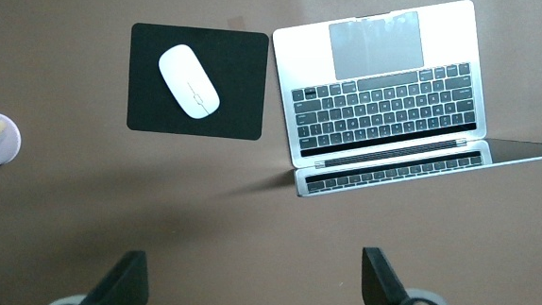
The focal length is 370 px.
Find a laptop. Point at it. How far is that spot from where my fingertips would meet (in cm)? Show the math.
Where the fingertips would meet: pixel (256, 257), depth ≈ 16.4 cm
Laptop: pixel (382, 89), depth ≈ 55.1 cm
Ahead = object depth - fingertip depth = 55.1 - 16.4 = 38.7 cm
Right of the fingertips ≈ 16.6 cm
Down from the fingertips ≈ -10.8 cm
Distance = √(ahead² + right² + down²) = √(38.7² + 16.6² + (-10.8)²) = 43.5 cm
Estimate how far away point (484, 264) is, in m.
0.583
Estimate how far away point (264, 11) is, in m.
0.545
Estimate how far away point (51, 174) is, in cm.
56.5
